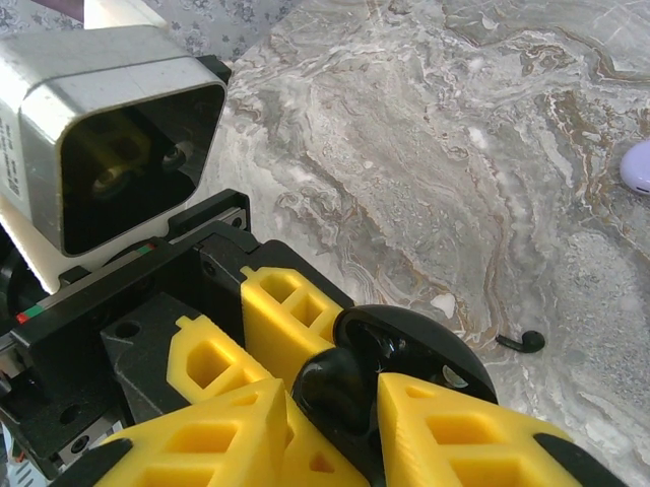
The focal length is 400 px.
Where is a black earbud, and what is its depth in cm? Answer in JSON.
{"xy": [533, 342], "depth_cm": 28.4}
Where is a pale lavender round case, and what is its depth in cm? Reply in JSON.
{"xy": [631, 177], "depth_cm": 30.9}
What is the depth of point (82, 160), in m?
0.07
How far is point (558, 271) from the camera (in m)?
0.31
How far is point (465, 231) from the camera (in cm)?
35.3
